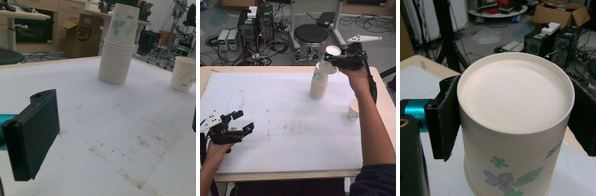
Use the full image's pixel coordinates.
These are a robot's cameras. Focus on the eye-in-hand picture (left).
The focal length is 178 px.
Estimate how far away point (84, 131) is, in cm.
24.9
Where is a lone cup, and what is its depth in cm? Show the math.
Pixel: (185, 73)
Opposite edges: (182, 92), (190, 58)
Size in pixels = √((190 - 182)² + (92 - 58)²) = 35 px
Actual size ≈ 9.7 cm
Depth = focal length × actual size / size in pixels = 178 × 9.7 / 35 = 49.3 cm
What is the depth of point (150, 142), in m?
0.26
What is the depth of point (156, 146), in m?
0.25
